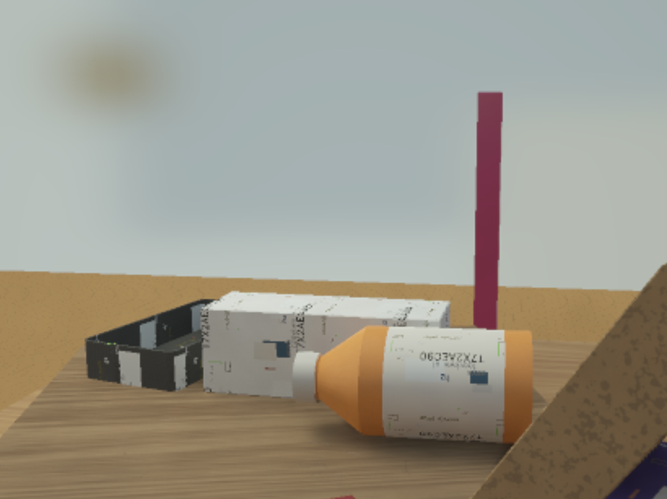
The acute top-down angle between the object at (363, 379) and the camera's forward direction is 79°.
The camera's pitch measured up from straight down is 81°.
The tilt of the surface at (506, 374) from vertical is 30°.
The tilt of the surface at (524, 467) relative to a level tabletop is 90°.
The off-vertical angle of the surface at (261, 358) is 0°.
